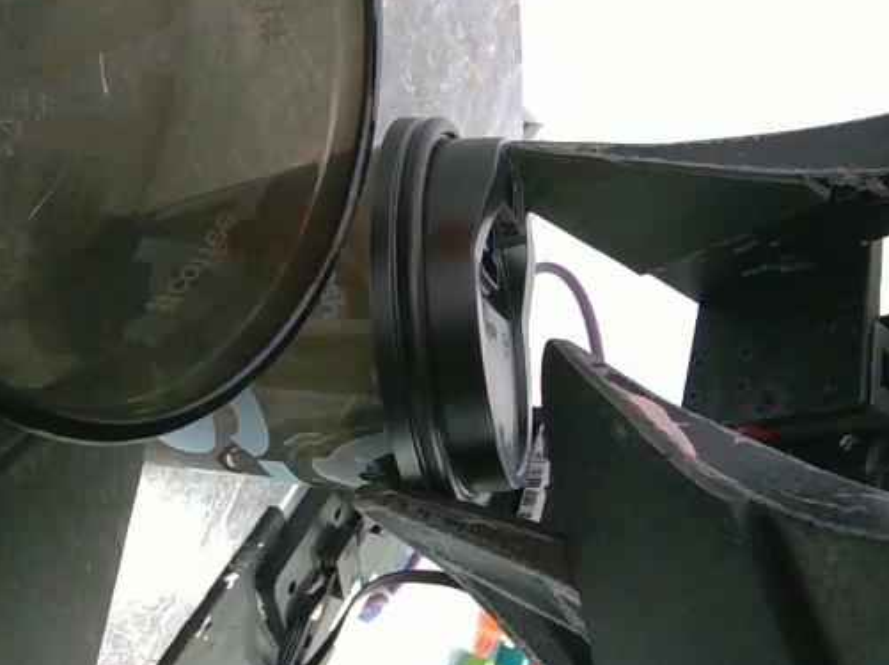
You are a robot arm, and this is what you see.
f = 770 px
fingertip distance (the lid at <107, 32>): 0.074 m
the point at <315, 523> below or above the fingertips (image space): below
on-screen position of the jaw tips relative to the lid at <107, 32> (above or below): below
